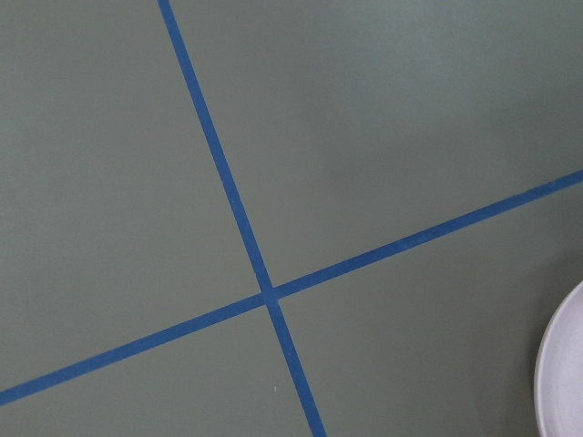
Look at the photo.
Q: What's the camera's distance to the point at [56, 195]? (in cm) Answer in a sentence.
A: Looking through the camera, the point at [56, 195] is about 34.9 centimeters away.
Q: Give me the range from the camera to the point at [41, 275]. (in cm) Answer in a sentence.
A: The point at [41, 275] has a depth from the camera of 33.6 centimeters.
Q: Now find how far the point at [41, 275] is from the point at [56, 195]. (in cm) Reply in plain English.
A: Straight-line distance, the point at [56, 195] to the point at [41, 275]: 6.6 centimeters.
